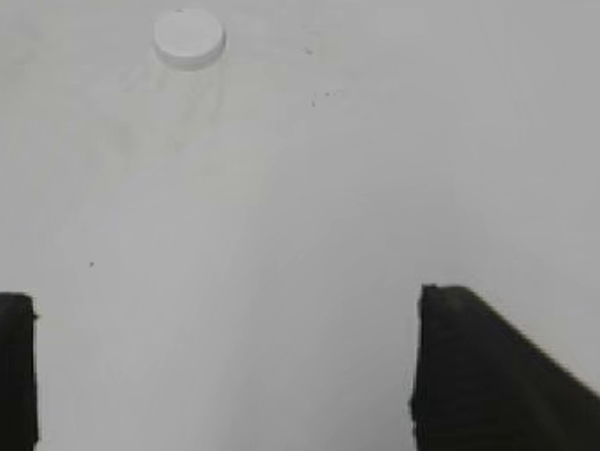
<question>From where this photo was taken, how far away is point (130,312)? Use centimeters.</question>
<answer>37.9</answer>
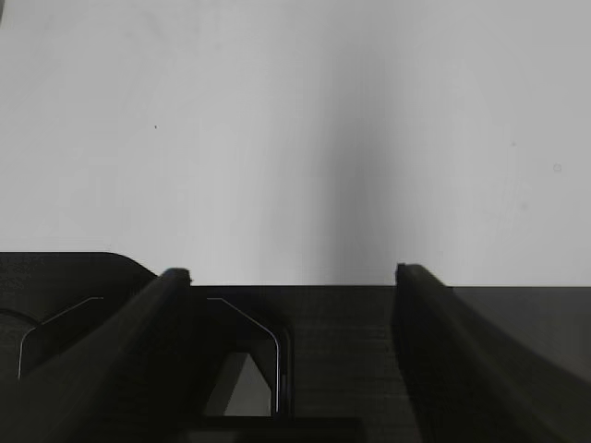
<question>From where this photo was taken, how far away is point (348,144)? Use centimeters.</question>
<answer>33.2</answer>
